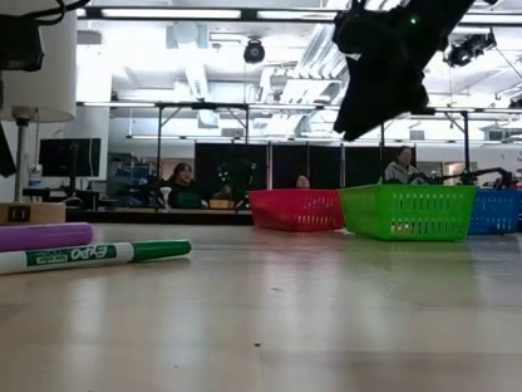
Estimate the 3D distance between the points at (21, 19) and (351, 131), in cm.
36.0
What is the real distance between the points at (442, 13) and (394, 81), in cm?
8.4
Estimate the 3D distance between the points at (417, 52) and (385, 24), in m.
0.045
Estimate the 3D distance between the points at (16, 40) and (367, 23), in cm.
31.4
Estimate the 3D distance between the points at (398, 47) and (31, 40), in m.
0.326
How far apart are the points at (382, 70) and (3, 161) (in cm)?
35.9
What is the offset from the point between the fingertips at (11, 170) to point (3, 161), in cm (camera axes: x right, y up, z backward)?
-0.4, 0.8, 0.8
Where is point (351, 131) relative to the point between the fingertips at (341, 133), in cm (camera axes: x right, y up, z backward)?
1.5, 0.4, -1.2
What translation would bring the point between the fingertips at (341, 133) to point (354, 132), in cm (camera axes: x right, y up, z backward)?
1.7, 0.2, -1.0
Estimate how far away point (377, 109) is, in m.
0.474
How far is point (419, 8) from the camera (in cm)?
41.8
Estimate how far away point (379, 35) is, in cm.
36.9
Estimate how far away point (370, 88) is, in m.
0.428
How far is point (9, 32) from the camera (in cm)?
35.6
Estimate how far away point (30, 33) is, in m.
0.364
